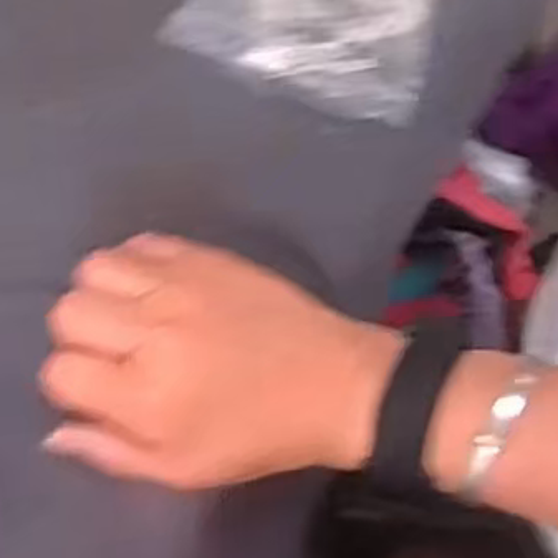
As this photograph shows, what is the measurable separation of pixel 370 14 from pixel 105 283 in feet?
0.596

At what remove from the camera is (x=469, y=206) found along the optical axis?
0.759m

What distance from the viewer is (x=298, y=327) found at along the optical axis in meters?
0.375

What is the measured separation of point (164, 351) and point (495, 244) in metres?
0.454

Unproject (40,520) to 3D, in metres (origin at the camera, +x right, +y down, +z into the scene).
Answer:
(-0.093, 0.094, 0.389)

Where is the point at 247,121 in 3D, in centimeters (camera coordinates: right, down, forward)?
(-1.4, -6.8, 44.3)

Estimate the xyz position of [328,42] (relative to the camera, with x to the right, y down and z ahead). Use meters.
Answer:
(0.022, -0.105, 0.451)

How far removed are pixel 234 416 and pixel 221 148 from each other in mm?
130

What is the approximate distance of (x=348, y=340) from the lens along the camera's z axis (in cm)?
37.8

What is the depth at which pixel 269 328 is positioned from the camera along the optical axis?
371 mm

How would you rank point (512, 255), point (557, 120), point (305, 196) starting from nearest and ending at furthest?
point (305, 196) < point (512, 255) < point (557, 120)

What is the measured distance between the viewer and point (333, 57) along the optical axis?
1.478 ft

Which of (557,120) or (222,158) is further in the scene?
(557,120)

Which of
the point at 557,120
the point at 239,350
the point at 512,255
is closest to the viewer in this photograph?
the point at 239,350

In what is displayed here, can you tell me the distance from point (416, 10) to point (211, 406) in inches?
8.19

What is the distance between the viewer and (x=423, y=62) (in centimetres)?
44.8

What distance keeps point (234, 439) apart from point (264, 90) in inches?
6.36

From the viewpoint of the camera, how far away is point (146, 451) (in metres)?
0.368

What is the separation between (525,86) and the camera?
3.040 ft

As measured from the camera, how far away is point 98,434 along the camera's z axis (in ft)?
1.213

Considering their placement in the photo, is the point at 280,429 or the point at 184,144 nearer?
the point at 280,429

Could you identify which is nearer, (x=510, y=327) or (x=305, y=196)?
(x=305, y=196)

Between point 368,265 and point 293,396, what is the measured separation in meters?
0.091
